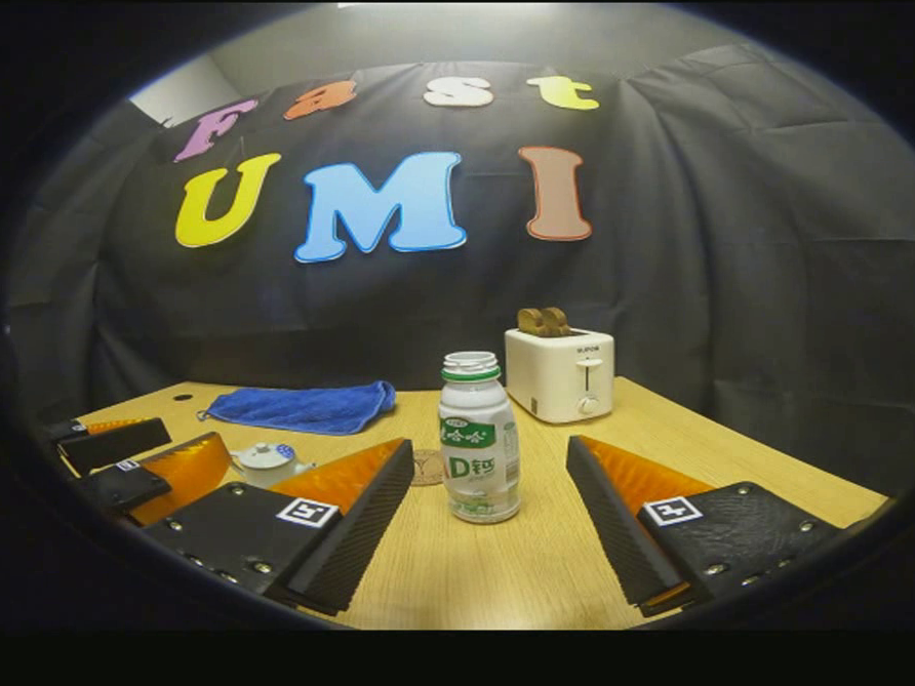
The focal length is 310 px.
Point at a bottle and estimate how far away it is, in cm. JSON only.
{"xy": [476, 417], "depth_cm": 20.4}
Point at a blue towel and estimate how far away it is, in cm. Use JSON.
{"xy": [303, 410], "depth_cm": 44.7}
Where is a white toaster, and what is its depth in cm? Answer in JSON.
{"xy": [558, 366], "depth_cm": 41.0}
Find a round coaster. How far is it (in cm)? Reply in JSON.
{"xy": [426, 456], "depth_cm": 34.6}
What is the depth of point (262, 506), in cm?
6.2
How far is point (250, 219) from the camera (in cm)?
53.2
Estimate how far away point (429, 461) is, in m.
0.334
